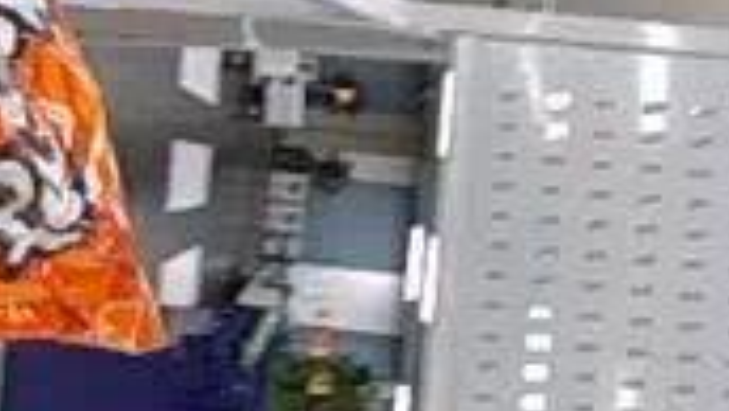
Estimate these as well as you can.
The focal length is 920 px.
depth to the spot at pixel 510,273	51.2 centimetres.
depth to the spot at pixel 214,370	112.1 centimetres.
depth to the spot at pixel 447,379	51.5 centimetres.
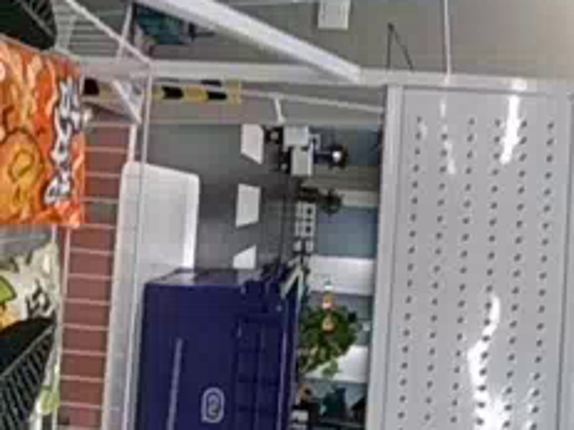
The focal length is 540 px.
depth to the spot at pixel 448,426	53.1 centimetres.
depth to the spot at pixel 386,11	214.9 centimetres.
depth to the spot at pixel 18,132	38.2 centimetres.
